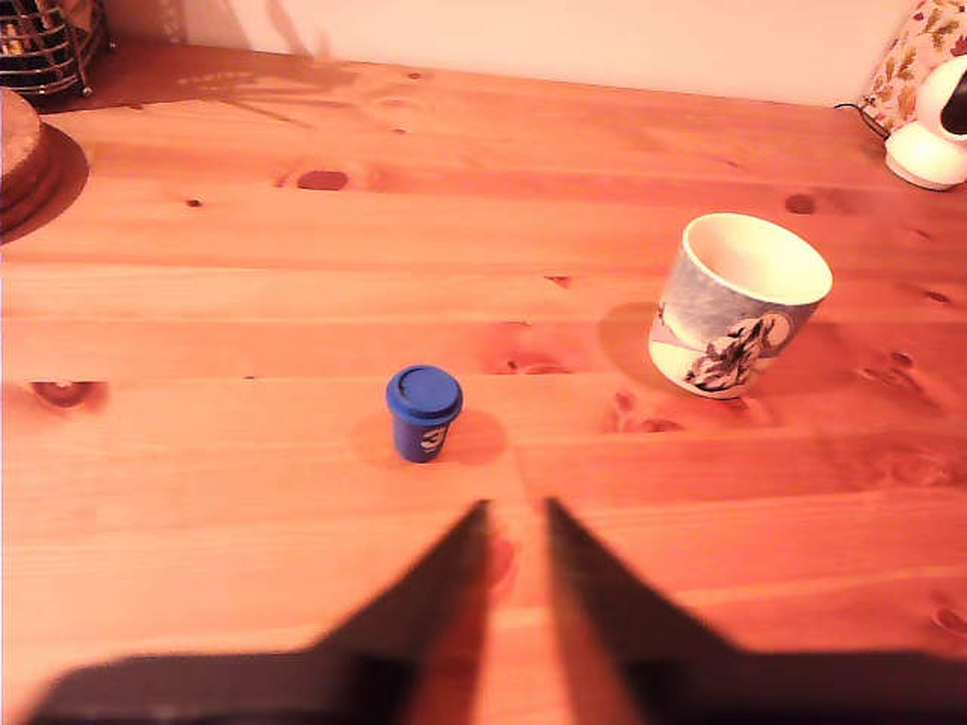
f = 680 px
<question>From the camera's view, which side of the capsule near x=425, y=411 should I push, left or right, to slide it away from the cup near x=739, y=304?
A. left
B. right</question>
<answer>B.</answer>
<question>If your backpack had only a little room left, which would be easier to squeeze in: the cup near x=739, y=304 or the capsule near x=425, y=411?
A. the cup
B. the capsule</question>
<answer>B.</answer>
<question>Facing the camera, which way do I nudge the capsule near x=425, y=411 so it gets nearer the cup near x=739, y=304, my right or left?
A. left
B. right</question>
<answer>A.</answer>
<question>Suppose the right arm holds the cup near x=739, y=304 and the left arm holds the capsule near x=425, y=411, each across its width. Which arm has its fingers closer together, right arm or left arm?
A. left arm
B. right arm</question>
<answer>A.</answer>
